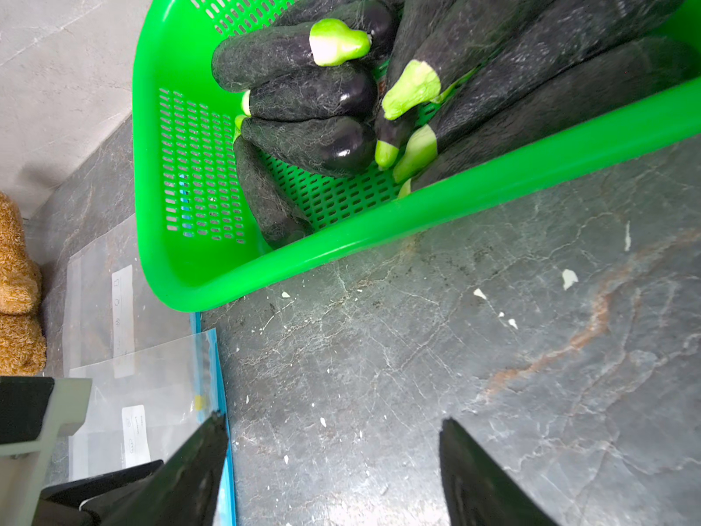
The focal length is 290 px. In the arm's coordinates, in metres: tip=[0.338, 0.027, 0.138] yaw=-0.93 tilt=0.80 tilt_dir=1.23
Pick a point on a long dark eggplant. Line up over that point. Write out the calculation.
Long dark eggplant: at (328, 147)
Going straight down, the gripper lands at: (427, 372)
Offset right in the image ≈ -0.050 m
Offset up in the image ≈ 0.146 m
Image right, in the arm's axes = (cos(yaw), sin(yaw)) = (cos(-0.93), sin(-0.93)) = (0.598, -0.802)
Image up, in the arm's axes = (-sin(yaw), cos(yaw)) = (0.802, 0.598)
Move = offset right · image right + offset up · image up = -0.050 · (0.598, -0.802) + 0.146 · (0.802, 0.598) = (0.087, 0.127) m
New position = tip + move = (0.338, 0.027) + (0.087, 0.127) = (0.425, 0.154) m
Length of the move = √(0.087² + 0.127²) = 0.154 m
Lined up before the move (within 0.02 m)? 0.154 ≥ 0.02, so no
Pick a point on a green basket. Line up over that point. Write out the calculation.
Green basket: at (208, 260)
Going straight down, the gripper lands at: (427, 372)
Offset right in the image ≈ -0.161 m
Offset up in the image ≈ 0.077 m
Image right, in the arm's axes = (cos(yaw), sin(yaw)) = (cos(-0.93), sin(-0.93)) = (0.598, -0.802)
Image up, in the arm's axes = (-sin(yaw), cos(yaw)) = (0.802, 0.598)
Move = offset right · image right + offset up · image up = -0.161 · (0.598, -0.802) + 0.077 · (0.802, 0.598) = (-0.035, 0.175) m
New position = tip + move = (0.338, 0.027) + (-0.035, 0.175) = (0.303, 0.202) m
Length of the move = √((-0.035)² + 0.175²) = 0.178 m
Lined up before the move (within 0.02 m)? 0.178 ≥ 0.02, so no
